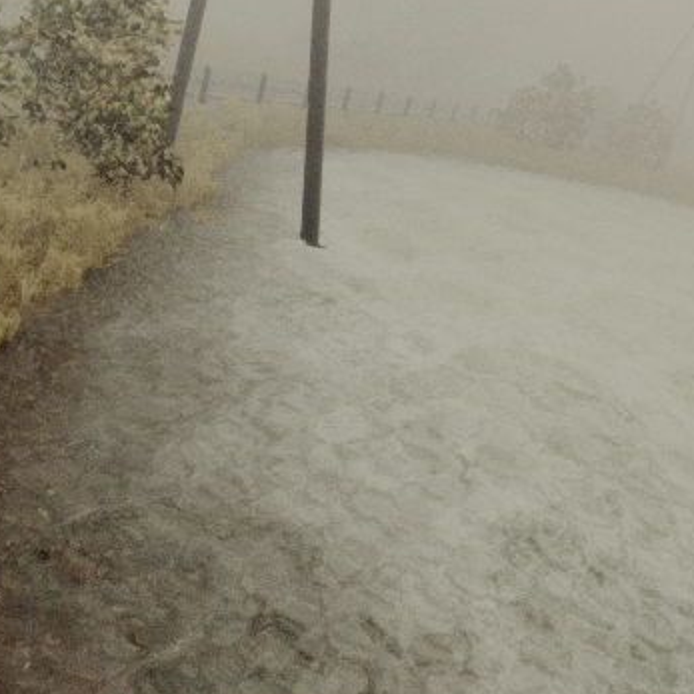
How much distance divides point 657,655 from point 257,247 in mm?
6262

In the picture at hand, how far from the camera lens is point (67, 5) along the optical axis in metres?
7.00

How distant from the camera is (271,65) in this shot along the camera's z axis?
33473 millimetres

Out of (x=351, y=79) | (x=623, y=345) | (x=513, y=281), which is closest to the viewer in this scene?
(x=623, y=345)

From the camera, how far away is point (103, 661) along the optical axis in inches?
125

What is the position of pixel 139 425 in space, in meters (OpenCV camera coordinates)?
(-1.58, 0.57, 4.74)

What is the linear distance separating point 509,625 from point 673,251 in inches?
647

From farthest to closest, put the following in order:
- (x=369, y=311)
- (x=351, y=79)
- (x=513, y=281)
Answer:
(x=351, y=79) > (x=513, y=281) > (x=369, y=311)

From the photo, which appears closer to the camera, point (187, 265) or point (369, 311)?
point (187, 265)

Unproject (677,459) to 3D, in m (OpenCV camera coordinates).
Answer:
(3.33, 1.09, 7.35)

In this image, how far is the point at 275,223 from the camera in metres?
10.1

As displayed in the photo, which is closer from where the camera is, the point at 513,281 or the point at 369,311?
the point at 369,311

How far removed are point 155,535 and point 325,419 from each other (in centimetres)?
208

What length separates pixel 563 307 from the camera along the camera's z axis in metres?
10.9

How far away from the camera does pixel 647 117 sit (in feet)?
107

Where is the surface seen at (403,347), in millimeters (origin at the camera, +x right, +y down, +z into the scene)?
(595, -42, 7552)

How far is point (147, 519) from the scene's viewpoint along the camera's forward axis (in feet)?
13.2

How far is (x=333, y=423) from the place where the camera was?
5.70m

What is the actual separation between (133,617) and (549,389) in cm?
567

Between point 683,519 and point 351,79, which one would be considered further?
point 351,79

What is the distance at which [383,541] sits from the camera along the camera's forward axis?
15.2 ft

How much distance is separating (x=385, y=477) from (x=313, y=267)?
14.0 feet
